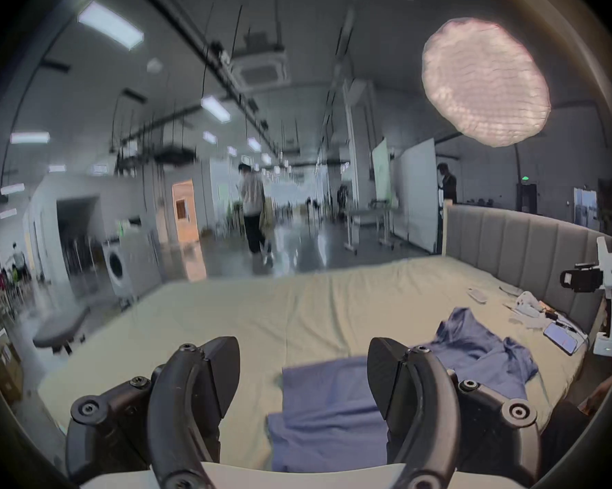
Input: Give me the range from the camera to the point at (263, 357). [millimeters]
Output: Depth: 480 millimeters.
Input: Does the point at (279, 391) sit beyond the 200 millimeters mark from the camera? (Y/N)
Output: Y
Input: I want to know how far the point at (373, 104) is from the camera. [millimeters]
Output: Roughly 5167 millimeters.
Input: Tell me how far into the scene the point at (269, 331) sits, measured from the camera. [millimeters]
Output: The depth is 603 millimeters.
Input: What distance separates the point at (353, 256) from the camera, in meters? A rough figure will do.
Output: Somewhere near 3.09 meters.
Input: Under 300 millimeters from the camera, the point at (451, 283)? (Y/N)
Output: N
